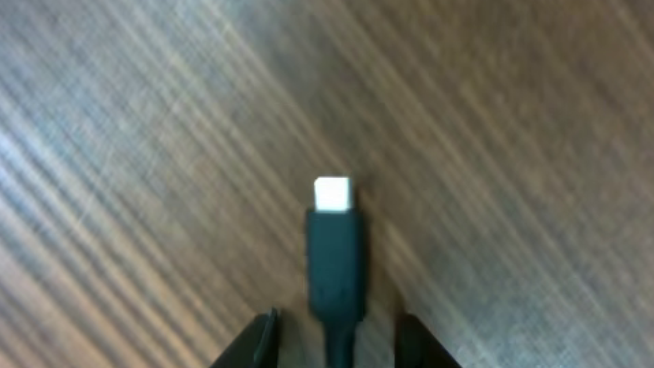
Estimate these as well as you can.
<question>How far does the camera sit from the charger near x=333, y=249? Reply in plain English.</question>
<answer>I'd say 0.089 m.</answer>
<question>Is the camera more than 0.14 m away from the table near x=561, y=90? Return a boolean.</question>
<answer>False</answer>
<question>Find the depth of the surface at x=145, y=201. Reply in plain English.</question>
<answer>0.095 m or so.</answer>
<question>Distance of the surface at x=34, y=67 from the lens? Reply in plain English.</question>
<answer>The depth is 0.092 m.</answer>
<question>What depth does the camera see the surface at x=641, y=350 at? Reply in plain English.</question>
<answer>Looks like 0.096 m.</answer>
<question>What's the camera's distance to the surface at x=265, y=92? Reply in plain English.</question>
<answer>Depth: 0.091 m.</answer>
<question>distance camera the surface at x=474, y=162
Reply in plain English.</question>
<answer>The surface at x=474, y=162 sits about 0.092 m away.</answer>
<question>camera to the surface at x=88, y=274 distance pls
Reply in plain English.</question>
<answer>I'd say 0.098 m.</answer>
